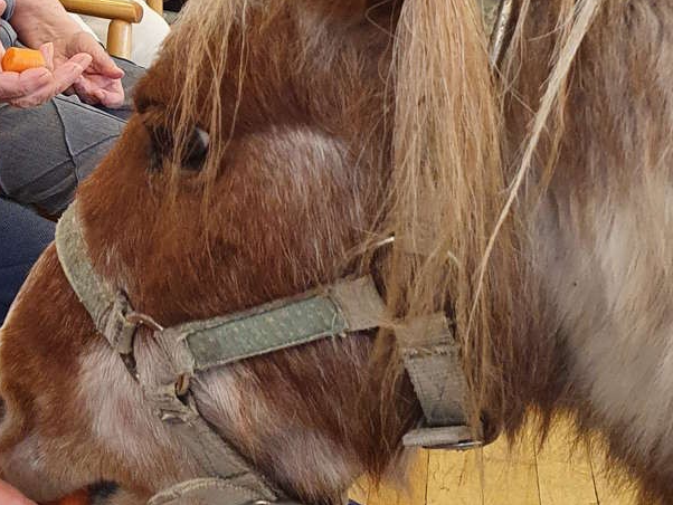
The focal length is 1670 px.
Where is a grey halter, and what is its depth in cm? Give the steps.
Pixel: (247, 343)
Endpoints: (96, 326), (468, 430)
Apparent span = sqrt((468 - 96)^2 + (430 - 326)^2) = 386 px
True span ≈ 23.3 cm
Distance = focal length * true span / apparent span = 1670 * 23.3 / 386 = 100.8 cm
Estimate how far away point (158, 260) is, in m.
1.01
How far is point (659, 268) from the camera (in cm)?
89.2
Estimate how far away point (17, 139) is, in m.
1.77
